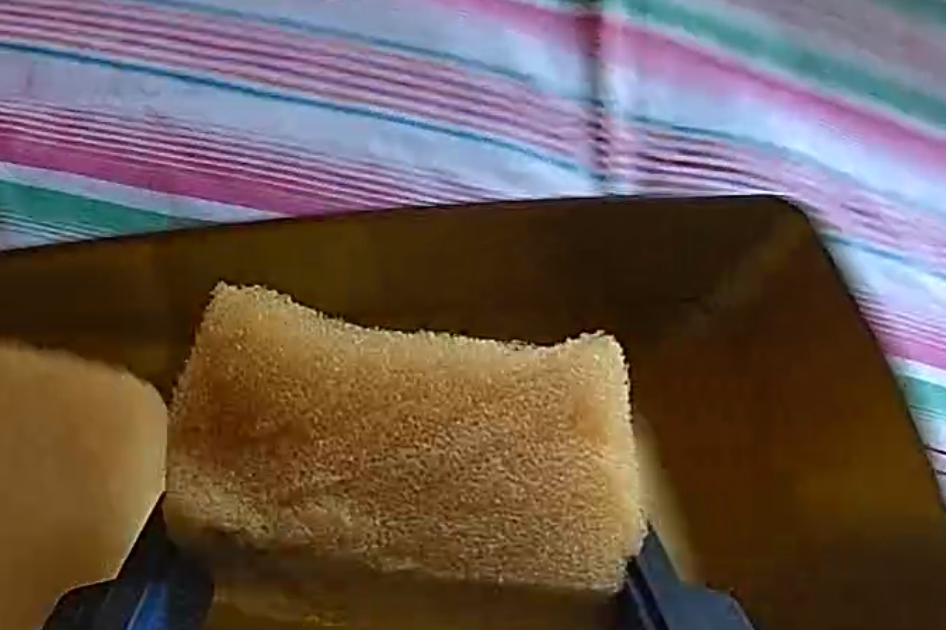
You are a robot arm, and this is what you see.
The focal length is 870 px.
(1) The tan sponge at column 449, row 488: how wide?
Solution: 4.1 centimetres
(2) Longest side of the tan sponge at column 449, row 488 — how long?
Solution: 6.1 centimetres
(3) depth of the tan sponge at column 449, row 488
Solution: 10.6 centimetres
